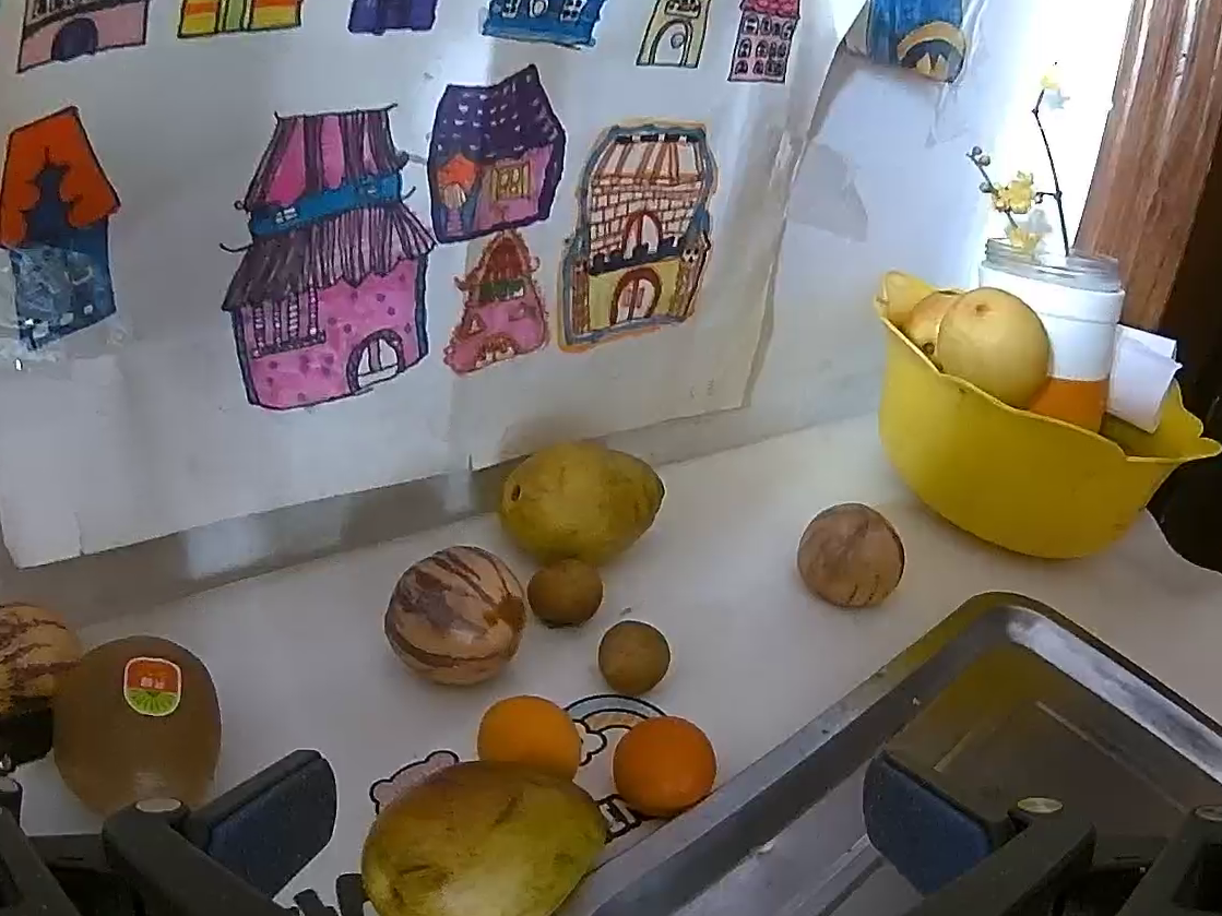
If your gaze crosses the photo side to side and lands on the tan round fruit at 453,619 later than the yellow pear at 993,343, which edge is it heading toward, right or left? left
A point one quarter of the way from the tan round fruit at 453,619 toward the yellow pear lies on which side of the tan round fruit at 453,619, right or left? right
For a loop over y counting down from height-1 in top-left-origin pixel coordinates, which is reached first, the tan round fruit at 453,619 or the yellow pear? the tan round fruit
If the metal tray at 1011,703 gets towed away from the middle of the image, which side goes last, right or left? left
